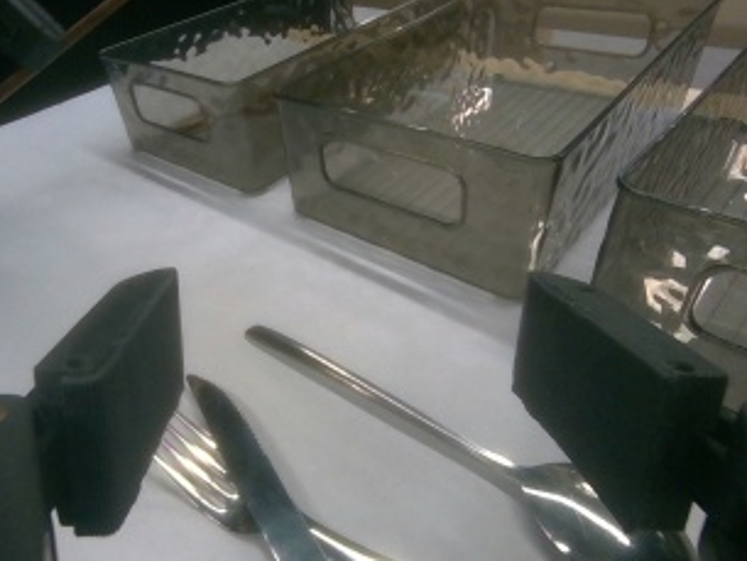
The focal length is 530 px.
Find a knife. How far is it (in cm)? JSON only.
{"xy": [253, 474], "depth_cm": 18.7}
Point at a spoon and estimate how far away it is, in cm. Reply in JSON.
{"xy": [576, 523], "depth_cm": 17.1}
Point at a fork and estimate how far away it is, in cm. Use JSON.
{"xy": [187, 456], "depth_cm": 20.6}
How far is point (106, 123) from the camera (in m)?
0.480
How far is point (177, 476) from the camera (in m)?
0.201
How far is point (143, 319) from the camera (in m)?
0.078
